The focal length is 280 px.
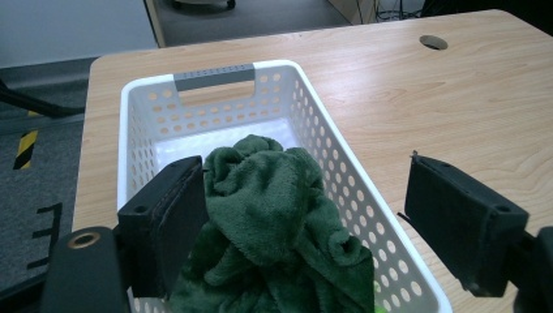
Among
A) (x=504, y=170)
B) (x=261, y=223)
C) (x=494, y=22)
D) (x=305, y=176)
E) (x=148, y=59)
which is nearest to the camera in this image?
(x=261, y=223)

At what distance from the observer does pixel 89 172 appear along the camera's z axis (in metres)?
0.28

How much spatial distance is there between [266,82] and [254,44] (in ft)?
0.60

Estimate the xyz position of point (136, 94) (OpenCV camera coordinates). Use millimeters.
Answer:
(-130, -58, 261)

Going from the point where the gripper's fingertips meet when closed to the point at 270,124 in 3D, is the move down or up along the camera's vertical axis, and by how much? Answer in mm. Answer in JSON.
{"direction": "up", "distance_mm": 46}

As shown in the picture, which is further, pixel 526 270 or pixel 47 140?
pixel 47 140

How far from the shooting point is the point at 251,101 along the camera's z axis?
1.024 feet

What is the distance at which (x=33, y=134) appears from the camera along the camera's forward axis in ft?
3.53

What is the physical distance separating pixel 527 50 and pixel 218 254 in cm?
62.6

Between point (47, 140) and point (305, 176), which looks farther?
point (47, 140)

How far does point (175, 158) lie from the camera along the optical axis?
0.30 metres

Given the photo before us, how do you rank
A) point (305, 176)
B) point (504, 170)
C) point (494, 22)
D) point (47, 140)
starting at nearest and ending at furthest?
1. point (305, 176)
2. point (504, 170)
3. point (494, 22)
4. point (47, 140)

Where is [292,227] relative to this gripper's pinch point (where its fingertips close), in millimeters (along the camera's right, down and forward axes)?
(0, 36, 61)

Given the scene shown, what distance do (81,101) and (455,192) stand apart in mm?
1447

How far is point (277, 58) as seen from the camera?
433 millimetres

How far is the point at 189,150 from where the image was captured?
1.010 ft

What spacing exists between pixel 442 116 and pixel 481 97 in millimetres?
88

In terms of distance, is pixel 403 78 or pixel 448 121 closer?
pixel 448 121

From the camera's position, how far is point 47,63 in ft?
4.08

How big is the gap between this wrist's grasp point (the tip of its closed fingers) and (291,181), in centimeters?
7.3

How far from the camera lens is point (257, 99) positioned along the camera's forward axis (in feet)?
1.03

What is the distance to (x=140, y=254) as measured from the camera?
0.213 feet

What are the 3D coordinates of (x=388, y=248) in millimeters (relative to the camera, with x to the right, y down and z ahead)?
(77, 63, 194)

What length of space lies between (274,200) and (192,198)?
98mm

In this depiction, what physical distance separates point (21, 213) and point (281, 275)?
1058 mm

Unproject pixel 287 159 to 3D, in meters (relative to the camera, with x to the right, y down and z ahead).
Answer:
(0.008, 0.002, 0.201)

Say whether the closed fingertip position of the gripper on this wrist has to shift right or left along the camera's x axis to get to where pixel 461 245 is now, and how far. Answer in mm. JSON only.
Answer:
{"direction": "right", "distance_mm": 39}
